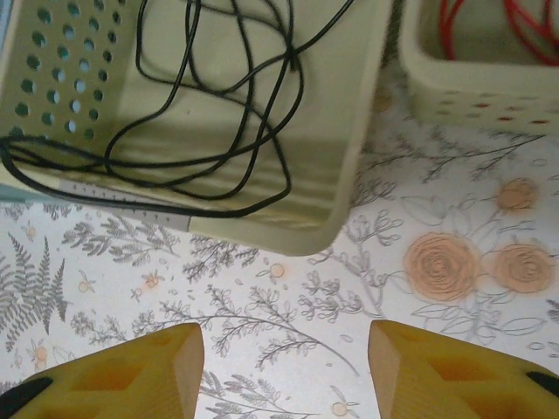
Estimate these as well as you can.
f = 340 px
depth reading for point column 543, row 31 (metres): 0.180
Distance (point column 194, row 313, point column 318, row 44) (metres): 0.199
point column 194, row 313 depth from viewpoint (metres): 0.234
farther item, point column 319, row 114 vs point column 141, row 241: point column 141, row 241
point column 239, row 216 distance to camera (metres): 0.141
